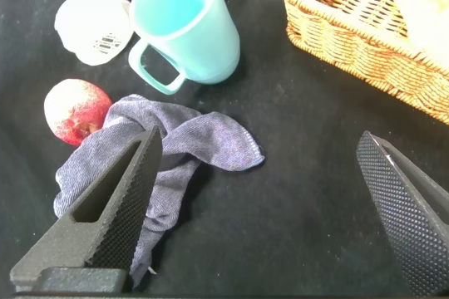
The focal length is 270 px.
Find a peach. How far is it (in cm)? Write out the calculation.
Position in the image: (77, 111)
Opposite edges: (50, 128), (101, 89)
Size in the image = √((101 - 50)² + (128 - 89)²) = 64 px
Actual size ≈ 6.6 cm
Distance from the camera = focal length · actual size / size in the image = 270 · 6.6 / 64 = 27.8 cm
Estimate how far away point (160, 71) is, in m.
0.326
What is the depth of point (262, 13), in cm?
30.2
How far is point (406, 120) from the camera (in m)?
0.233
